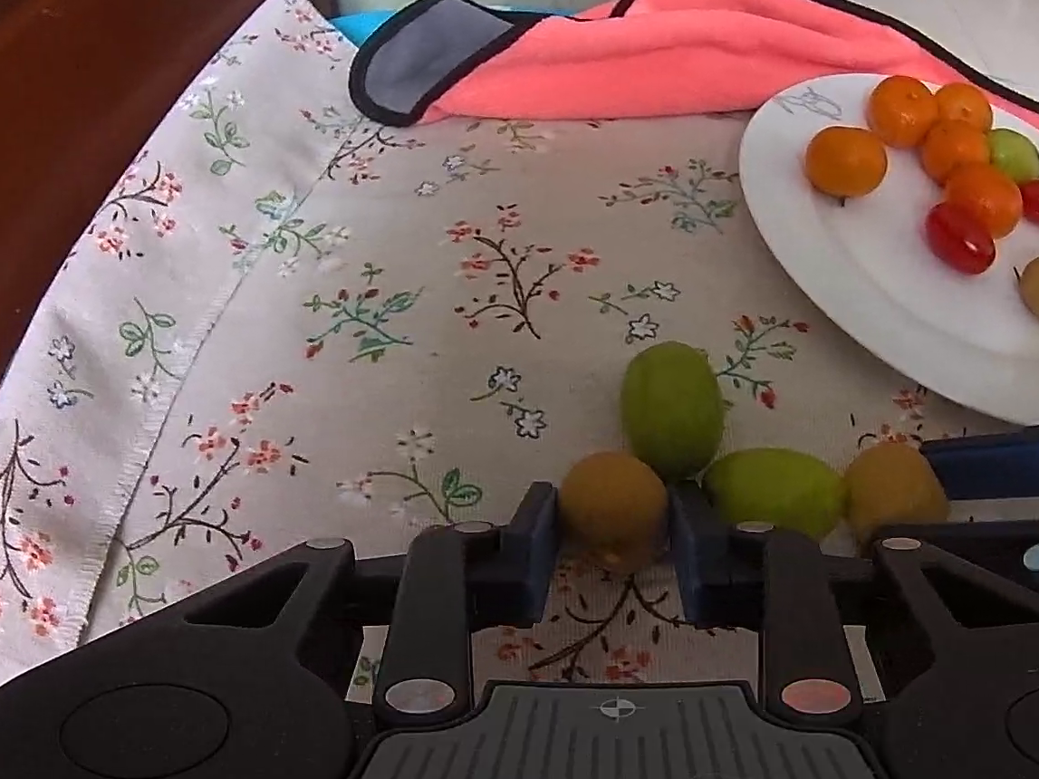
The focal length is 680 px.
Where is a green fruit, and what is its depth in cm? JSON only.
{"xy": [671, 403], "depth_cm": 16.9}
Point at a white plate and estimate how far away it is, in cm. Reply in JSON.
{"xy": [963, 333], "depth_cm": 21.4}
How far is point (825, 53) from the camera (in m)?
0.304
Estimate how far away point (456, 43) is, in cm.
27.7
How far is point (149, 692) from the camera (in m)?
0.050
